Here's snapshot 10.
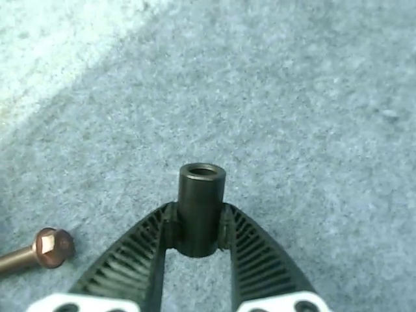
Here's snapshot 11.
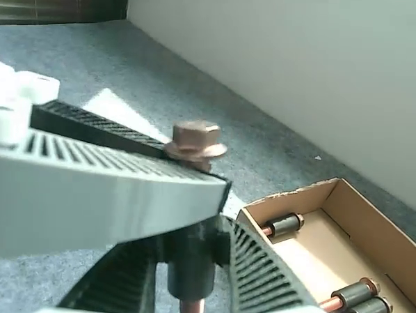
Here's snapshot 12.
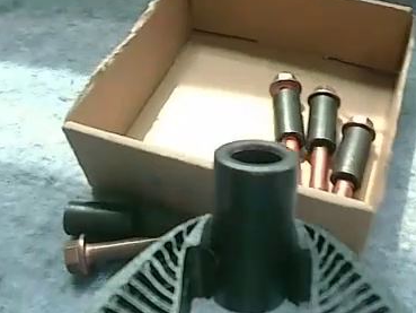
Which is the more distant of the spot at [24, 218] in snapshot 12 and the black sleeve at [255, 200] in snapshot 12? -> spot at [24, 218] in snapshot 12
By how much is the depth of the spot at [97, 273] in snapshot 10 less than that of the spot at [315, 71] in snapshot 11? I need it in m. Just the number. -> 0.456
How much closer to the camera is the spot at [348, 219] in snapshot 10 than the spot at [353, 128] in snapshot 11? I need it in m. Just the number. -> 0.374
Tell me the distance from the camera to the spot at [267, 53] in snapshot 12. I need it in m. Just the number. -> 0.354
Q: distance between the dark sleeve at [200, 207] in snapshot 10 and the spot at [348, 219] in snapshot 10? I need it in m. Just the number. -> 0.083
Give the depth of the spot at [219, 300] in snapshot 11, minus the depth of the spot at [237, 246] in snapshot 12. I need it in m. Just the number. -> 0.181
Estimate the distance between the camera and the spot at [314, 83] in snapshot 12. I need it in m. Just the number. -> 0.332
